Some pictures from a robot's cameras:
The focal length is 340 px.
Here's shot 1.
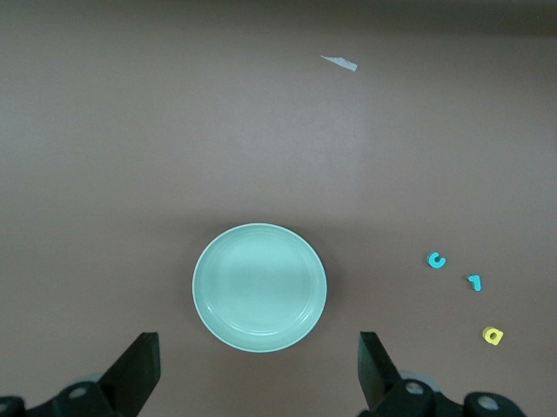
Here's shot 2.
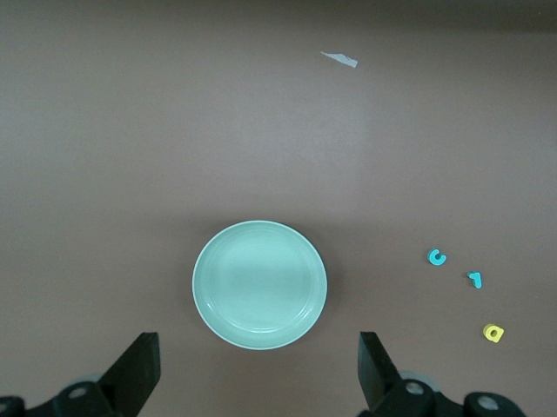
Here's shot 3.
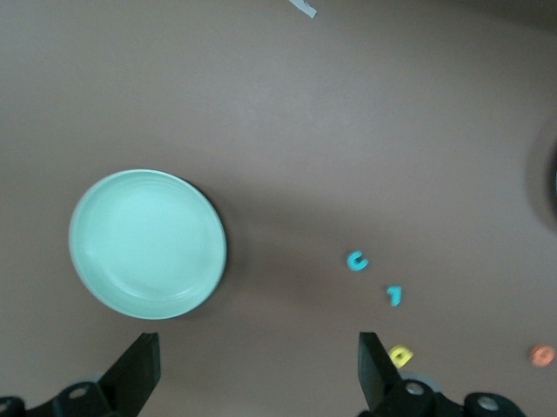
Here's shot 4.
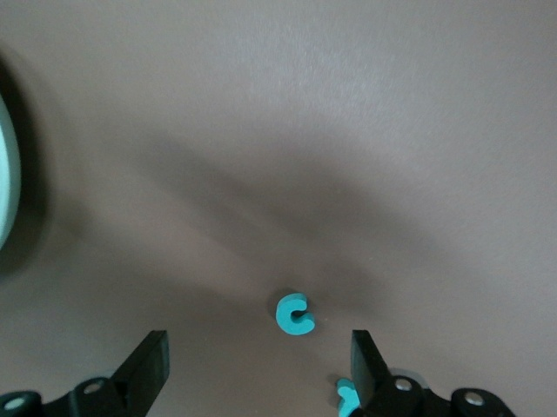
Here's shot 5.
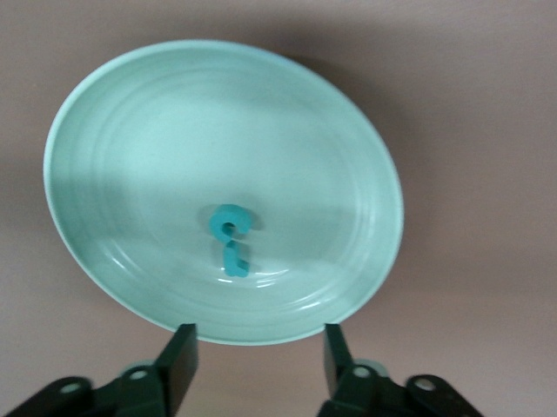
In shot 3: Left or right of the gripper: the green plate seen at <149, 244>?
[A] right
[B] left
[B] left
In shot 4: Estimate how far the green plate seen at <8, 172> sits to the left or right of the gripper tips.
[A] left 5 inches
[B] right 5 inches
[A] left 5 inches
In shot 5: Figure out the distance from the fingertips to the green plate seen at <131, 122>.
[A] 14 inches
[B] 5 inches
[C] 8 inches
[B] 5 inches
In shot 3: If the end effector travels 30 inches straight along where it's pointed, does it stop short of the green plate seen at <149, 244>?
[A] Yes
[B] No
[B] No
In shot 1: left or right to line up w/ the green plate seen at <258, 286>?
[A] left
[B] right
[A] left
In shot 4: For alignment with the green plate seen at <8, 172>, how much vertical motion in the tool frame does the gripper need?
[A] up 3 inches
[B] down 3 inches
[A] up 3 inches
